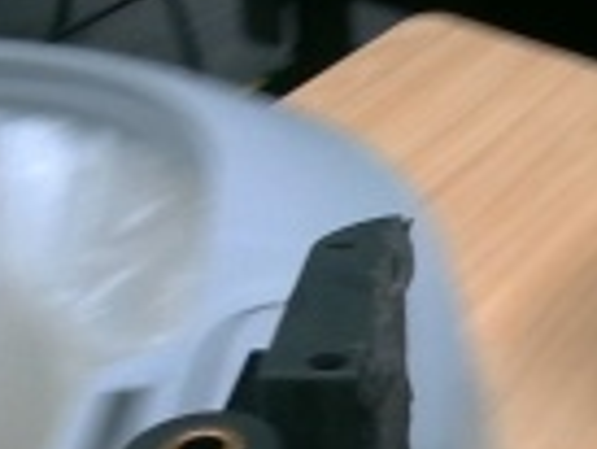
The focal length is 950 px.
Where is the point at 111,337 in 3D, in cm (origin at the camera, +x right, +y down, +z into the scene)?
(-3.4, 2.2, 18.5)

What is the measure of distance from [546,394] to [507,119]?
0.797 feet

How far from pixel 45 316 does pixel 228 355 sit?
0.09 meters

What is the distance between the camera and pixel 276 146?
0.16 m

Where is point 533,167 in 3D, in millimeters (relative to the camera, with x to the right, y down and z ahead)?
(145, -35, 574)

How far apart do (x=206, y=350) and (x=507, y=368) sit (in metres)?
0.36

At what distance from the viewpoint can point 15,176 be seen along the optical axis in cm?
19.3

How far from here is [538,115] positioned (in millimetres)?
620

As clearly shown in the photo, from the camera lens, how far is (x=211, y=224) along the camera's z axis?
14.4 centimetres

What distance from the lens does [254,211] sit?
5.69 inches

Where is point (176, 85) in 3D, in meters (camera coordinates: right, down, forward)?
(-0.020, -0.024, 0.175)

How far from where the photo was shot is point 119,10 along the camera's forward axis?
219.0 centimetres

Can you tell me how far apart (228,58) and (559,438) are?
1.67 meters

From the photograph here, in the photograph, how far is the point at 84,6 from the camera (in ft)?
7.32

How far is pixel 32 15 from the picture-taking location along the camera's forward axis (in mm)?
2238

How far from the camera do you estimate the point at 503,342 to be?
1.510ft
